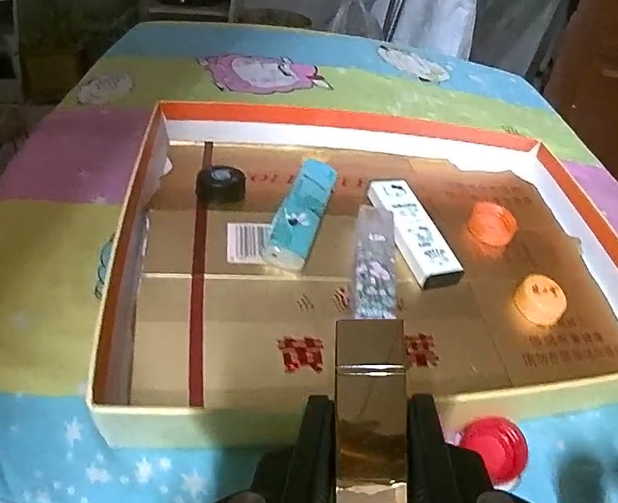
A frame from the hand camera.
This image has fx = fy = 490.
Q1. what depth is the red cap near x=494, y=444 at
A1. around 18.3 centimetres

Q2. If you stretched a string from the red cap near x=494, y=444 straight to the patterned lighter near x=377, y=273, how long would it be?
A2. around 9.7 centimetres

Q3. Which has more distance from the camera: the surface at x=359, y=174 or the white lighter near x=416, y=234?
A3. the surface at x=359, y=174

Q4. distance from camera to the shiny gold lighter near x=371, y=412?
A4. around 11.3 centimetres

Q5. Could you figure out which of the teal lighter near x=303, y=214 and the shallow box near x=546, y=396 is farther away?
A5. the teal lighter

